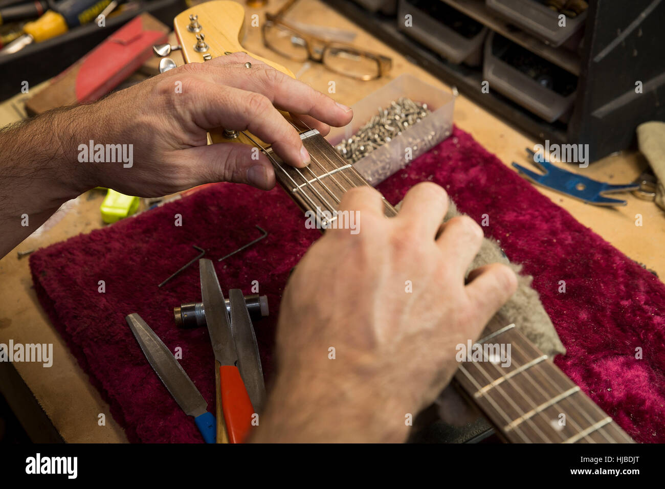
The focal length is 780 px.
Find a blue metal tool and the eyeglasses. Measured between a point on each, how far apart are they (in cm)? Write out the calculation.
Blue metal tool: pixel (572, 182), depth ≈ 69.0 cm
Eyeglasses: pixel (323, 50), depth ≈ 83.0 cm
Gap across the image ≈ 27.1 cm
Depth gap = 83.0 − 69.0 = 14.0 cm
Distance = √(gap across the image² + depth gap²) = √(27.1² + 14.0²) = 30.5 cm
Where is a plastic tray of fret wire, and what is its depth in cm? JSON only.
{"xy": [408, 135], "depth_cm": 69.2}
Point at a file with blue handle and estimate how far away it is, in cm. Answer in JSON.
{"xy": [173, 376], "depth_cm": 56.8}
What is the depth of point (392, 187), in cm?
69.9
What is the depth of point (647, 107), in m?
0.70
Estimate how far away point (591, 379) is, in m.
0.56
